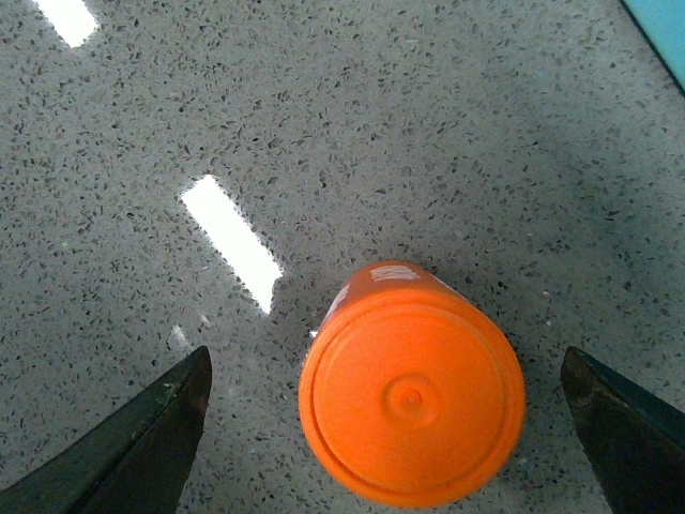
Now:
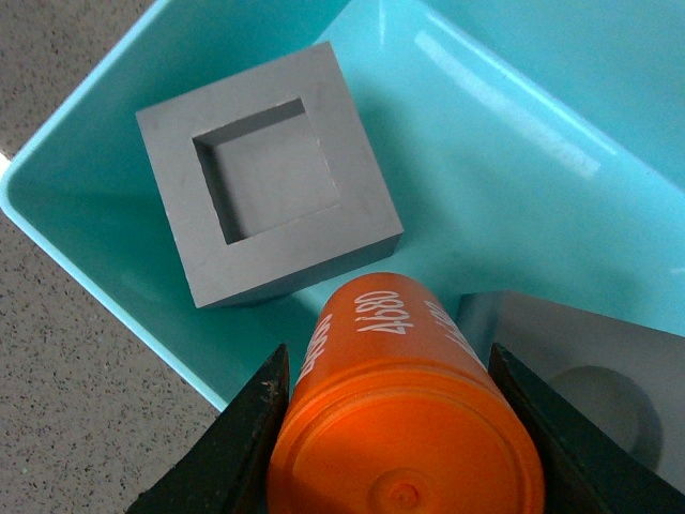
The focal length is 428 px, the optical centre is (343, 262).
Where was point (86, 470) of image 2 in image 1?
[272, 143]
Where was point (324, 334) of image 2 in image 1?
moved
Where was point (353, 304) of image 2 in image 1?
moved
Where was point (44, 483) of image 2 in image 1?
[204, 147]
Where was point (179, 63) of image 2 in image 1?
out of view
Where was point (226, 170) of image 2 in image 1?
out of view
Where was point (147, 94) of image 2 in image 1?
out of view
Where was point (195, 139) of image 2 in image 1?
out of view
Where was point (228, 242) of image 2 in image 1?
out of view
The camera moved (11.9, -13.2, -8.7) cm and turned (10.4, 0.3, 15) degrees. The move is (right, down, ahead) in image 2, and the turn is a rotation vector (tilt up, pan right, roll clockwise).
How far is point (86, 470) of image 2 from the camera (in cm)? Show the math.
Match in image 1: (272, 143)
Lens distortion: small
With the camera's turn undone = (272, 143) rotated by (-10.4, -0.3, -15) degrees = (254, 244)
Disparity in y = 244 - 470 = -226 px
Pixels from centre = 244 - 262 = -18 px
Depth = (focal length * move down - pixels from centre * move ahead) / disparity = (428 * (-13.2) - (-18) * (-8.7)) / (-226) = (-5649.6 - 156.6) / (-226) = -5806.2 / (-226) = 25.7 cm
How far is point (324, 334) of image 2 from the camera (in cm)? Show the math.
Match in image 1: it moved, so can't triangulate
Depth by eye ~ 9.8 cm
